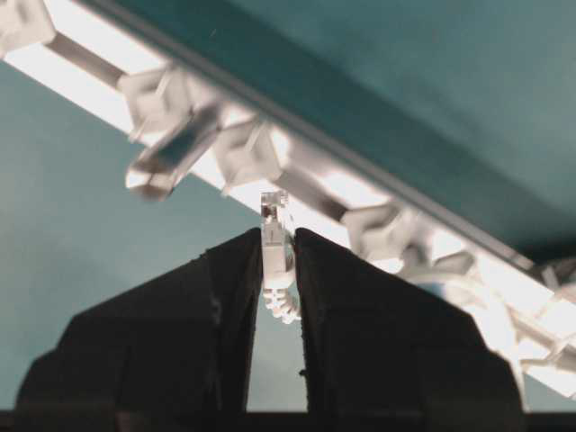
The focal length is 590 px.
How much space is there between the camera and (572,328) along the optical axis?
0.201 metres

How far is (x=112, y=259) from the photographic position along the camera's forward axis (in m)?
0.249

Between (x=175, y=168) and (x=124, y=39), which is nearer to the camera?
(x=175, y=168)

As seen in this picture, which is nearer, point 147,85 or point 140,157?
point 140,157

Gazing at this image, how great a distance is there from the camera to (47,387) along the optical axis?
70 mm

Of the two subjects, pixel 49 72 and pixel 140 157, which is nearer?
pixel 140 157

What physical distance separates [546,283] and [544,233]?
0.028 meters

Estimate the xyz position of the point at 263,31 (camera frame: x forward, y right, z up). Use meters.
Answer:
(0.208, -0.008, 0.069)

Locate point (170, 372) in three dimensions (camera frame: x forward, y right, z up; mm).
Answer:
(73, -14, -18)

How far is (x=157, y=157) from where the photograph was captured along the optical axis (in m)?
0.145

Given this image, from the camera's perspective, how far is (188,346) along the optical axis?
77 millimetres

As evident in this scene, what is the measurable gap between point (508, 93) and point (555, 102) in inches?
0.65

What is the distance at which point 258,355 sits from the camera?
25.8cm

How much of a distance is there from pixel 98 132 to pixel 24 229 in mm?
57

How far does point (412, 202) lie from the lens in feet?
0.658

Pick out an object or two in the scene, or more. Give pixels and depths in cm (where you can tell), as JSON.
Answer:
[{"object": "cable", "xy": [275, 240]}, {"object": "bright frame rail", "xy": [298, 179], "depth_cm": 19.5}, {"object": "pins", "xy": [247, 151], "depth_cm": 18.7}]

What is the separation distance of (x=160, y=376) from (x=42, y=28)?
14.7 cm

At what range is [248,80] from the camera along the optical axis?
0.214 metres
